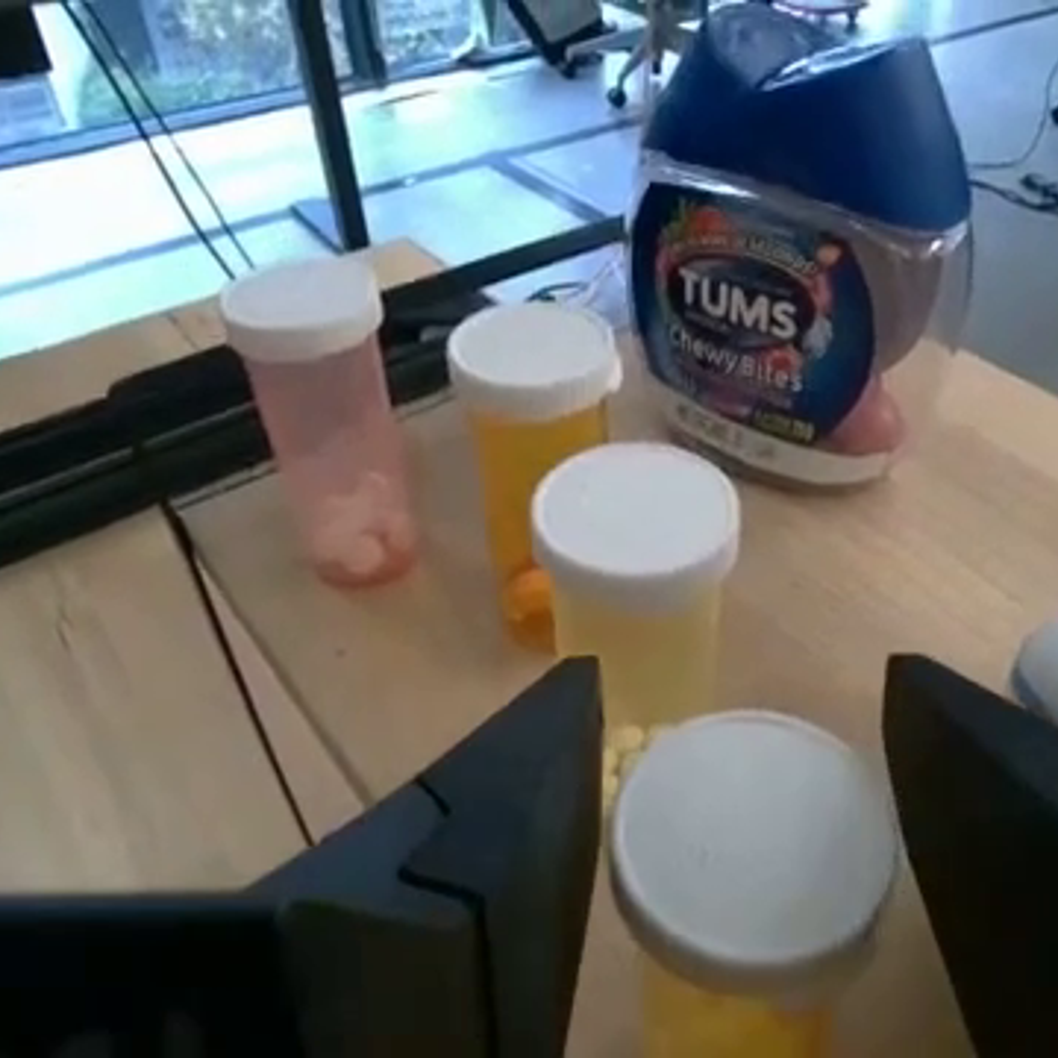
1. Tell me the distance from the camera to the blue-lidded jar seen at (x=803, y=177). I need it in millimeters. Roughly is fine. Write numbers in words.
One hundred sixty-nine millimetres
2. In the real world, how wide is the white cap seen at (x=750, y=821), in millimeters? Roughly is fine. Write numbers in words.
Twenty-five millimetres
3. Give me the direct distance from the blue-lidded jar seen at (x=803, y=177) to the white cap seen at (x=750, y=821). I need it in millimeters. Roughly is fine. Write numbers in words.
One hundred twenty-two millimetres
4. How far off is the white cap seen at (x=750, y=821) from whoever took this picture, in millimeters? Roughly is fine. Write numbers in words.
Eighty-eight millimetres
